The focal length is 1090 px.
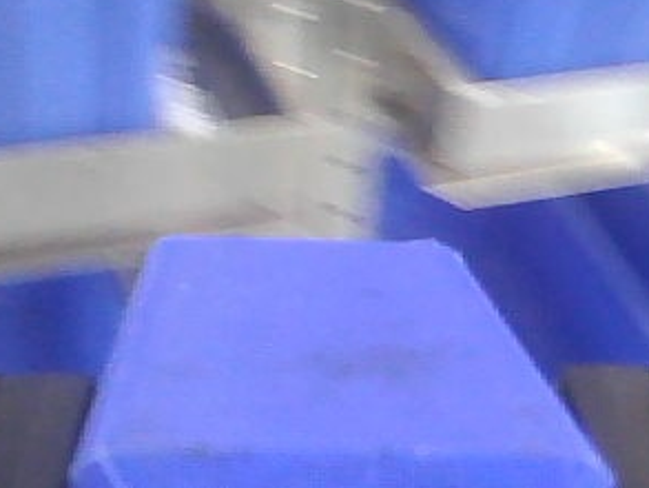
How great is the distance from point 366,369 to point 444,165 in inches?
32.73

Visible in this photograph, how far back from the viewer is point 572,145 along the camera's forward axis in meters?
0.922

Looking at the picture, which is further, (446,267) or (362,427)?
(446,267)

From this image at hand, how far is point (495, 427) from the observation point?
0.091 m

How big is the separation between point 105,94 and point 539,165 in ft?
1.281

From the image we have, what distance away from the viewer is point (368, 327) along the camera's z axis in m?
0.111

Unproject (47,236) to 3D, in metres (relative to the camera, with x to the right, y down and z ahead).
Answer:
(-0.193, -0.006, 0.769)

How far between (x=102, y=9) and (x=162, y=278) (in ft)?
1.918

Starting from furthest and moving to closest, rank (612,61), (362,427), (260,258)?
1. (612,61)
2. (260,258)
3. (362,427)

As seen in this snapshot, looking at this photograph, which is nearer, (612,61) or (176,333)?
(176,333)

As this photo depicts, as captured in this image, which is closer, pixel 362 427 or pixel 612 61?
pixel 362 427

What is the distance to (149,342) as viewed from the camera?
0.103 metres

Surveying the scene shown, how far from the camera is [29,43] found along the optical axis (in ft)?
2.187

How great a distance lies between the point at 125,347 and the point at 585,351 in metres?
1.434

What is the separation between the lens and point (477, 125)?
2.892ft

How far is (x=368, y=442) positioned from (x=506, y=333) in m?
0.028

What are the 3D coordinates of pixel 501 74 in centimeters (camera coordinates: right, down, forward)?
(14.0, -13.4, 85.8)

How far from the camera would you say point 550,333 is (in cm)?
155.8

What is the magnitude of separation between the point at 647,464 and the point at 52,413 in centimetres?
5.4

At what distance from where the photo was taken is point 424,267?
127 millimetres

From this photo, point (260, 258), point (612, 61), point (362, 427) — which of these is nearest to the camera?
point (362, 427)

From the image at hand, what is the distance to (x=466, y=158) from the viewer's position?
90.5 centimetres

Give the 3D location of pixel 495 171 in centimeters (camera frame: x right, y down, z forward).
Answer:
(14.2, -6.0, 91.3)
